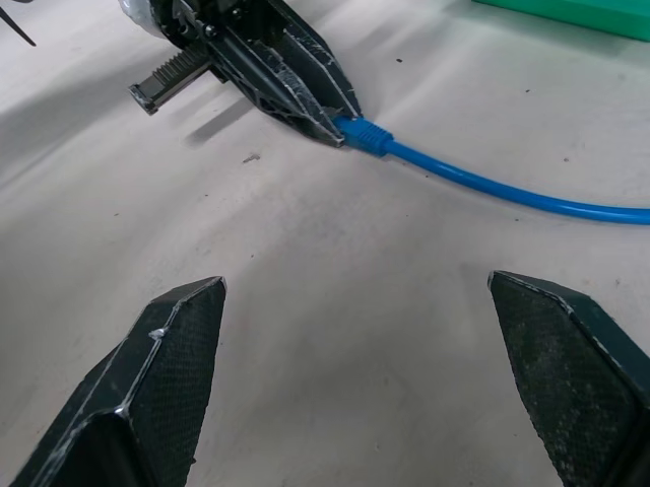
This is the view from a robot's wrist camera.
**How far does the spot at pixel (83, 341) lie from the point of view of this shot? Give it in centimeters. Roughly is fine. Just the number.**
14

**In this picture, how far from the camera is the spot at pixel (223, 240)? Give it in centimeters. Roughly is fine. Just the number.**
15

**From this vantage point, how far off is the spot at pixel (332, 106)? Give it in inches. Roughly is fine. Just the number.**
7

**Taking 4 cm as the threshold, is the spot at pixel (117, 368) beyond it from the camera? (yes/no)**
Yes

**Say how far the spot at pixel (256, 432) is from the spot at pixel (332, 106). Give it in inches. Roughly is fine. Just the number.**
5

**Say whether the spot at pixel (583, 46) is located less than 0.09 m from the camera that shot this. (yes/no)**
No

